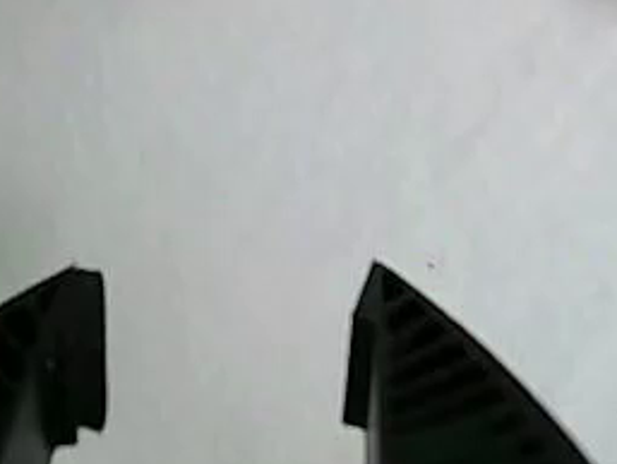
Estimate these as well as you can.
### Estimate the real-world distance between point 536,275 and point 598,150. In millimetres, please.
24mm

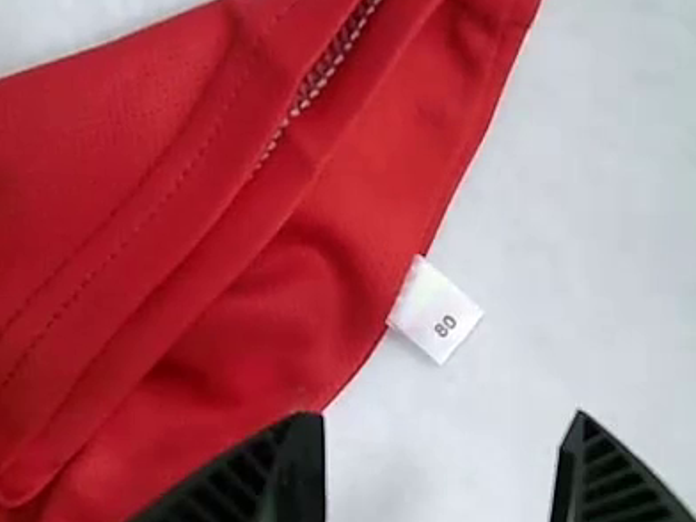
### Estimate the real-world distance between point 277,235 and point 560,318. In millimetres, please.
59mm

